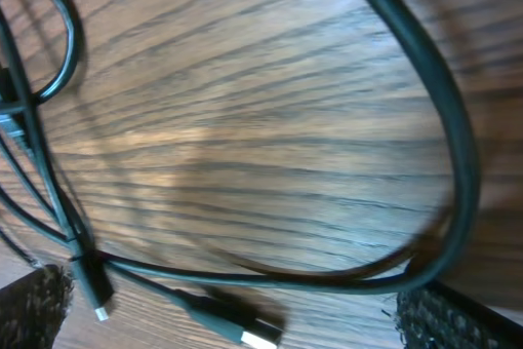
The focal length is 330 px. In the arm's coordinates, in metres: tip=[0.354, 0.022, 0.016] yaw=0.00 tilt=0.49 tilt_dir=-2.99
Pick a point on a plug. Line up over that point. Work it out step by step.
Plug: pixel (228, 318)
Where the gripper would land: (273, 231)
Offset right in the image ≈ -0.013 m
Offset up in the image ≈ -0.045 m
Image right, in the arm's axes = (cos(yaw), sin(yaw)) = (cos(0.00), sin(0.00)) = (1.000, 0.000)
Image up, in the arm's axes = (-sin(yaw), cos(yaw)) = (0.000, 1.000)
Move = offset right * image right + offset up * image up = -0.013 * (1.000, 0.000) + (-0.045) * (0.000, 1.000) = (-0.013, -0.045) m
Goal = tip + move = (0.354, 0.022) + (-0.013, -0.045) = (0.341, -0.023) m
Distance to move = sqrt((-0.013)^2 + (-0.045)^2) = 0.047 m
Lined up already (within 0.02 m)? 0.047 >= 0.02, so no
